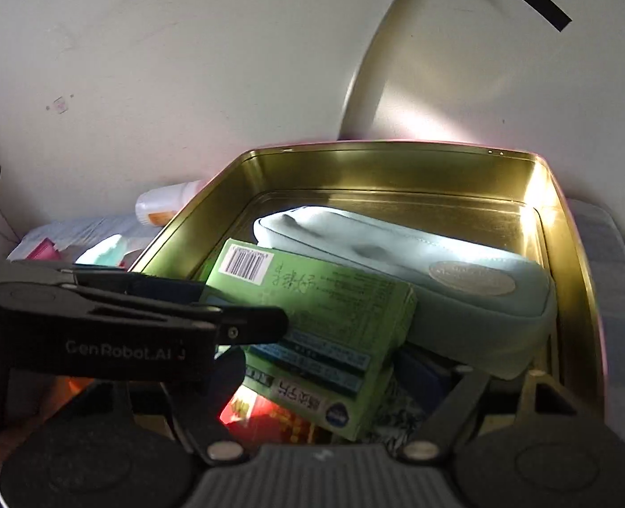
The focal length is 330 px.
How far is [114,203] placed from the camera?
473mm

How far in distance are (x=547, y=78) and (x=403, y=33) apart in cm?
13.3

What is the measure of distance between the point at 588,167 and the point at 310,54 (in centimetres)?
29.6

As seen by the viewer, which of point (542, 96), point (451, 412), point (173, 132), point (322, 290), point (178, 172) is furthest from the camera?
point (178, 172)

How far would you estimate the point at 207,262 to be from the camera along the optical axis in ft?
1.01

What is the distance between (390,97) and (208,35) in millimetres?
183

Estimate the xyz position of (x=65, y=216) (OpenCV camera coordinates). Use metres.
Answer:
(-0.507, -0.086, 0.539)

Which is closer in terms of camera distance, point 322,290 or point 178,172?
point 322,290

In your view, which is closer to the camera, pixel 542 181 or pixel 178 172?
pixel 542 181

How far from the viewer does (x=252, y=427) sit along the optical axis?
0.17 metres

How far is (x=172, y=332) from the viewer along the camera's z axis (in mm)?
93

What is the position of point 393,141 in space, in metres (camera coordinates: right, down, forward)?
(0.075, -0.106, 0.291)

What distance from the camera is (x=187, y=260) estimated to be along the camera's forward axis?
28.5cm

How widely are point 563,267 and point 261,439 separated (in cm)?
22.2

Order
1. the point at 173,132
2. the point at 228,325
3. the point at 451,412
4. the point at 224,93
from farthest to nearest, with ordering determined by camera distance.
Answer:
the point at 173,132, the point at 224,93, the point at 228,325, the point at 451,412

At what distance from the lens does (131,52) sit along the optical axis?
0.904ft

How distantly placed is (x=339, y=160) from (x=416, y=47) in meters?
0.13

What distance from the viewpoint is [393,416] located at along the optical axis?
0.522 feet

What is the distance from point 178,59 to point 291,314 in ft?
0.94

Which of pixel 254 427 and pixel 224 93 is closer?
pixel 254 427

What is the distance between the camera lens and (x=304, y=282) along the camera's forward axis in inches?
6.65

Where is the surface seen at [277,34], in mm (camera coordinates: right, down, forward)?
(-32, -196, 247)

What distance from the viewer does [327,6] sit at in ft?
0.72
